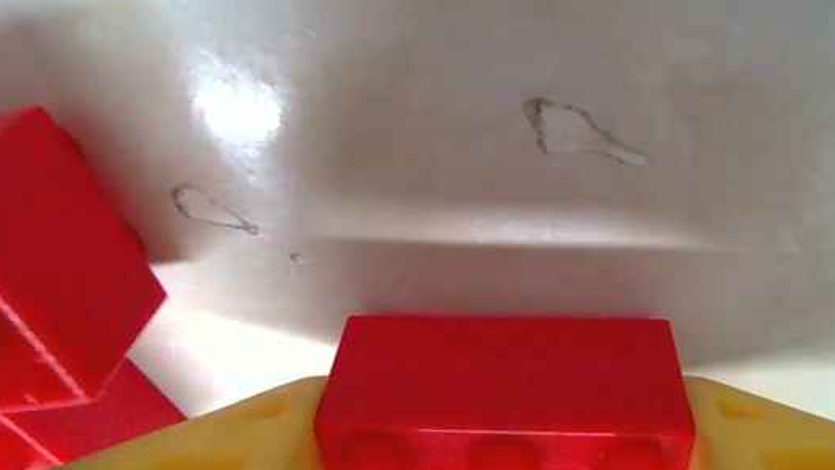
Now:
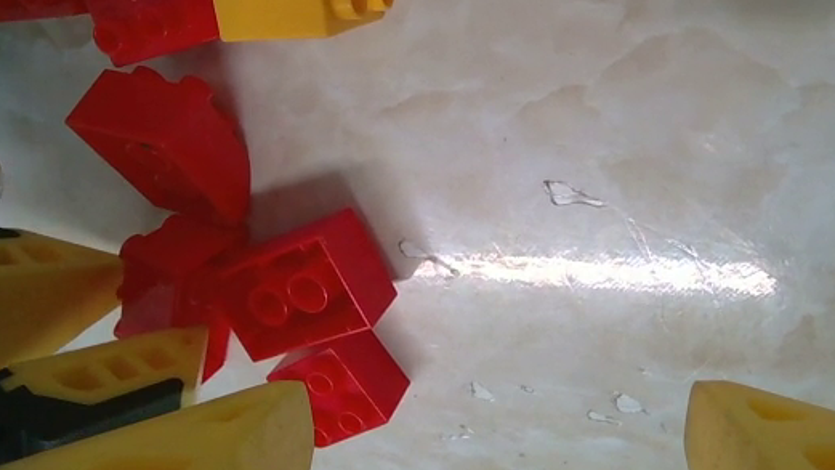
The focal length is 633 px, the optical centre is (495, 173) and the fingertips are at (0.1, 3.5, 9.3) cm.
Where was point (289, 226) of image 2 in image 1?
out of view
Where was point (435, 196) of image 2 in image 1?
[264, 99]
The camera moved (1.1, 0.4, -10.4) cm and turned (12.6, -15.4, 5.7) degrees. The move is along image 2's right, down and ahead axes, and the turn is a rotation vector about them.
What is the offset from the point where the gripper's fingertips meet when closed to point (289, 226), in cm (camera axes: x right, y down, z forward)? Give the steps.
Match in image 1: out of view, so can't triangulate
Depth ≈ 20.4 cm
Right of the camera = (x − centre x) × depth / focal length = (289 − 495) × 20.4 / 633 = -6.6 cm
Down from the camera = (y − centre y) × depth / focal length = (226 − 173) × 20.4 / 633 = 1.7 cm
Offset = (right, down, depth) − fingertips = (-6.6, 1.7, 20.4) − (0.1, 3.5, 9.3) = (-6.7, -1.8, 11.1) cm
Between the fingers? no
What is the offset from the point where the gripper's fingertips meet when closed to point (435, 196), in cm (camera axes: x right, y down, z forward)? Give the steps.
Match in image 1: (264, 99)
Lens distortion: small
With the camera's turn undone = (264, 99) rotated by (-12.6, 15.4, -5.7) degrees = (445, 253)
Disparity in y = 253 − 196 = 57 px
Pixels from centre = 253 − 173 = 80 px
Depth = (focal length × move down − pixels from centre × move ahead) / disparity = (633 × 0.4 − 80 × (-10.4)) / 57 = (253.2 − (-832)) / 57 = 1085.2 / 57 = 19.0 cm
Right of the camera = (x − centre x) × depth / focal length = (435 − 495) × 19.0 / 633 = -1.8 cm
Down from the camera = (y − centre y) × depth / focal length = (196 − 173) × 19.0 / 633 = 0.7 cm
Offset = (right, down, depth) − fingertips = (-1.8, 0.7, 19.0) − (0.1, 3.5, 9.3) = (-1.9, -2.8, 9.7) cm
Between the fingers? no
